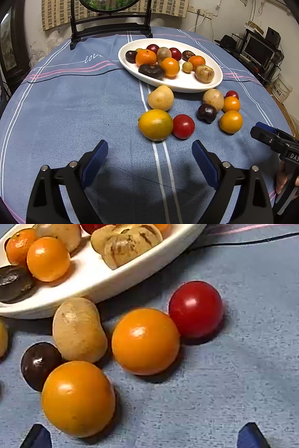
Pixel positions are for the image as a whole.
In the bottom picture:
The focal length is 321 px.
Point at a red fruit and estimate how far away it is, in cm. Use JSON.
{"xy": [195, 310], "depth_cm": 16.6}
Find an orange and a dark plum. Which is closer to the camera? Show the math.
Orange: pixel (77, 397), depth ≈ 14.1 cm
Dark plum: pixel (40, 365), depth ≈ 18.1 cm
Compare the depths: 14.1 < 18.1
Closer: orange
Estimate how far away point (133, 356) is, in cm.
15.6
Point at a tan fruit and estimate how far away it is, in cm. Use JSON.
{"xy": [80, 330], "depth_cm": 17.7}
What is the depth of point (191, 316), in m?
0.167
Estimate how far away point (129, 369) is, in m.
0.163
